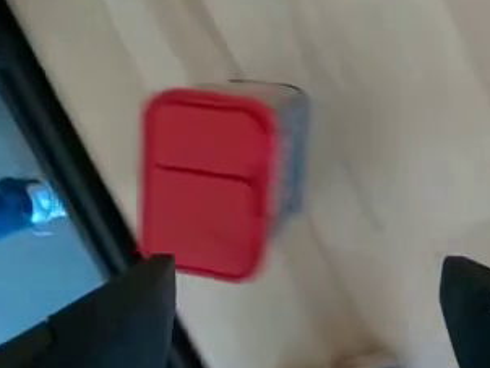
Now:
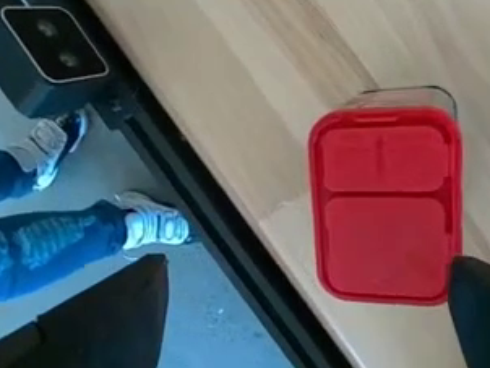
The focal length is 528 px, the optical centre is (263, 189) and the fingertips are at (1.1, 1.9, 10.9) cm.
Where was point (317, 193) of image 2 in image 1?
[145, 165]
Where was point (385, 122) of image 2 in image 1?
[210, 105]
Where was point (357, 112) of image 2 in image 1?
[188, 92]
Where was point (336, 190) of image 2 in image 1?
[163, 164]
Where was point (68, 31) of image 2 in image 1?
out of view
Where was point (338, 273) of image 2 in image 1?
[155, 242]
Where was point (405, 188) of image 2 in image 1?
[223, 170]
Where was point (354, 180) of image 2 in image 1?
[179, 157]
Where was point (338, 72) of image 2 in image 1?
[209, 56]
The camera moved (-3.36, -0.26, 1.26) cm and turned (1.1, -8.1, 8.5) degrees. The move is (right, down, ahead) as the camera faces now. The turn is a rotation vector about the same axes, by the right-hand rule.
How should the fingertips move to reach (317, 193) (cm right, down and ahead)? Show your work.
In image 1: (145, 165)
Lens distortion: small
With the camera's turn undone = (145, 165) rotated by (-1.1, 8.1, -8.5) degrees = (220, 187)
Parallax in x = 220 − 317 = -97 px
Pixels from centre = 220 − 263 = -43 px
Depth = (focal length × move right − pixels from centre × move ahead) / parallax = (528 × (-3.36) − (-43) × 1.26) / (-97) = (-1774.08 − (-54.18)) / (-97) = -1719.9 / (-97) = 17.7 cm
Right of the camera = (x − centre x) × depth / focal length = (317 − 263) × 17.7 / 528 = 1.8 cm
Down from the camera = (y − centre y) × depth / focal length = (193 − 189) × 17.7 / 528 = 0.1 cm
From the fingertips = (right, down, depth) − fingertips = (1.8, 0.1, 17.7) − (1.1, 1.9, 10.9) = (0.7, -1.8, 6.8) cm
Between the fingers? no
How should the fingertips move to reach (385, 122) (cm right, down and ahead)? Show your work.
In image 1: (210, 105)
Lens distortion: small
With the camera's turn undone = (210, 105) rotated by (-1.1, 8.1, -8.5) degrees = (274, 119)
Parallax in x = 274 − 385 = -111 px
Pixels from centre = 274 − 263 = 11 px
Depth = (focal length × move right − pixels from centre × move ahead) / parallax = (528 × (-3.36) − 11 × 1.26) / (-111) = (-1774.08 − 13.86) / (-111) = -1787.94 / (-111) = 16.1 cm
Right of the camera = (x − centre x) × depth / focal length = (385 − 263) × 16.1 / 528 = 3.7 cm
Down from the camera = (y − centre y) × depth / focal length = (122 − 189) × 16.1 / 528 = -2.0 cm
From the fingertips = (right, down, depth) − fingertips = (3.7, -2.0, 16.1) − (1.1, 1.9, 10.9) = (2.6, -3.9, 5.2) cm
Between the fingers? no
